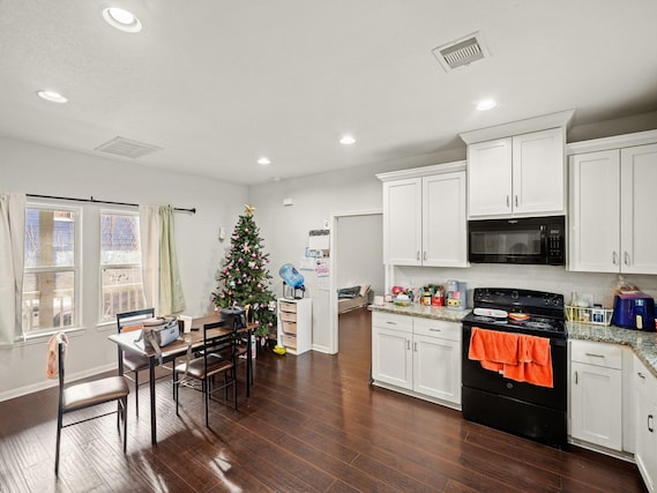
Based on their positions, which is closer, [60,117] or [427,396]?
[60,117]

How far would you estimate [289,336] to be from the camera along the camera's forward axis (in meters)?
4.88

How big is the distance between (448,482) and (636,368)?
1531mm

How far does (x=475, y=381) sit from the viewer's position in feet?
9.73

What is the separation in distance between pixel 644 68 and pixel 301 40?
7.45 ft

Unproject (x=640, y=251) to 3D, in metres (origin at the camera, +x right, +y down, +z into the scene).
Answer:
(2.51, 0.04, 2.68)

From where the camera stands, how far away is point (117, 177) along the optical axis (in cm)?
413

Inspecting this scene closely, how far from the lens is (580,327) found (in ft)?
9.25

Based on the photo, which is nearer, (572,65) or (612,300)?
(572,65)

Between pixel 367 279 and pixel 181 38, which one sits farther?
pixel 367 279

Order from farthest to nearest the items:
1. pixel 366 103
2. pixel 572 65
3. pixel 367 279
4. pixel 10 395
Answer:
pixel 367 279 → pixel 10 395 → pixel 366 103 → pixel 572 65

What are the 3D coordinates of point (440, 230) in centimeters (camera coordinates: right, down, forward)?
(124, -18, 358)

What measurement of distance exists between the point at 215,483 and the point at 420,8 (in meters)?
3.12

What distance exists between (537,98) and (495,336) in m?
1.98

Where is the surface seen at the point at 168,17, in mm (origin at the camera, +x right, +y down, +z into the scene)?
(-826, -1174, 1586)

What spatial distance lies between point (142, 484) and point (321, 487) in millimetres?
1223

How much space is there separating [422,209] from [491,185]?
0.74 metres

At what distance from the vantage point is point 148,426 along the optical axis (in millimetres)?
2780

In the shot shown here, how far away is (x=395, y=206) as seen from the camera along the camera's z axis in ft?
12.7

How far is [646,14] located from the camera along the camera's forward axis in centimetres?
168

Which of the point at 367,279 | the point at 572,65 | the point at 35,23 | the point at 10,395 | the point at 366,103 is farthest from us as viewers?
the point at 367,279

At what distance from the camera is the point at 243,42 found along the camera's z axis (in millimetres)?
1804

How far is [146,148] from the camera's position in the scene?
11.8 feet
